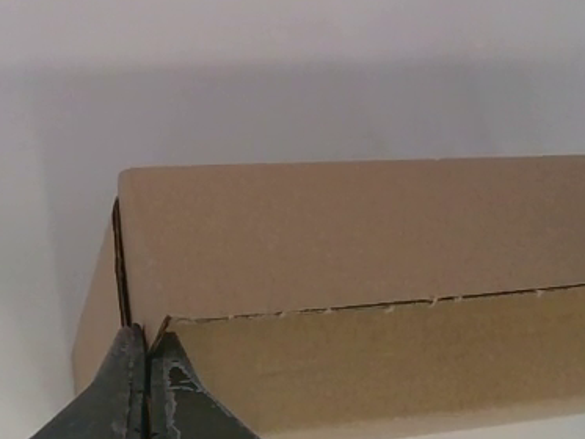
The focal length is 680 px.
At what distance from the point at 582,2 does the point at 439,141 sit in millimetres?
175

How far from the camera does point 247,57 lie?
41.2 cm

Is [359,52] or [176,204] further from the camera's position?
[359,52]

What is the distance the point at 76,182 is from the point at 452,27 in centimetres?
27.2

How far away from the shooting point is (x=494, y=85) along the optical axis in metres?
0.469

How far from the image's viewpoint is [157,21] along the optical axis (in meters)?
0.400

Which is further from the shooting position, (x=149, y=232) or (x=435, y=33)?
(x=435, y=33)

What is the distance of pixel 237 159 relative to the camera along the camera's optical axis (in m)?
0.384

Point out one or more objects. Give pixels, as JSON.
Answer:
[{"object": "paper box", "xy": [461, 226]}]

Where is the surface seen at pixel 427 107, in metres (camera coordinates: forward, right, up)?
(0.443, 0.079, 0.068)

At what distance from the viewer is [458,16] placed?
1.581 ft

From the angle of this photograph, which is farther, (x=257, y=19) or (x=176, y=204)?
(x=257, y=19)

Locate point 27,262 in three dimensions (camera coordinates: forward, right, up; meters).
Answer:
(0.320, -0.133, -0.021)

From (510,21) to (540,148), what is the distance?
0.095 meters

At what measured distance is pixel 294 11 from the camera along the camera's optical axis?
0.437 meters

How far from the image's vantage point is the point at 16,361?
0.986 ft

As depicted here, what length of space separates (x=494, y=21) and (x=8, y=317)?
0.370m

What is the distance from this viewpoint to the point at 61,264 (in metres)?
0.326
